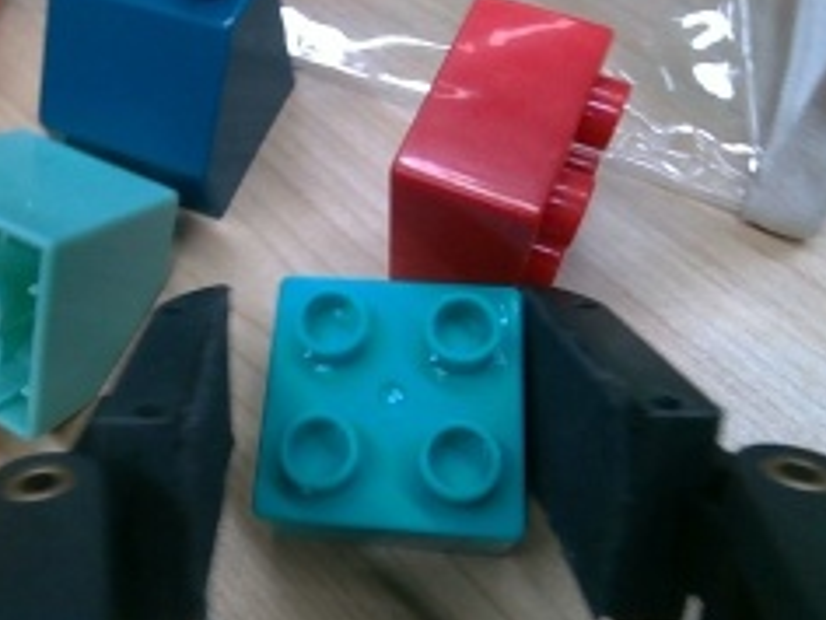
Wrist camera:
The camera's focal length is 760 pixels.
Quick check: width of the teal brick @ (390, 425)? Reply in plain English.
roughly 2.8 cm
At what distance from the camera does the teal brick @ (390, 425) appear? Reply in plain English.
I'd say 8.4 cm.
